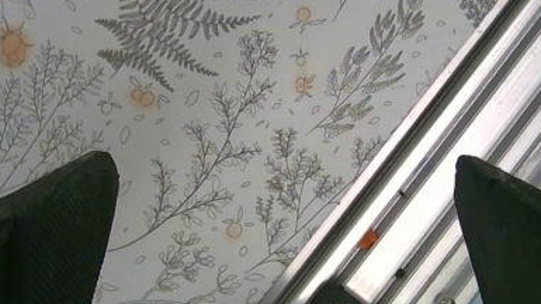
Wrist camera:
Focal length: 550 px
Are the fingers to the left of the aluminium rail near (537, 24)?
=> yes
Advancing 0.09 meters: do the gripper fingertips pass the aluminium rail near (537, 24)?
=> no
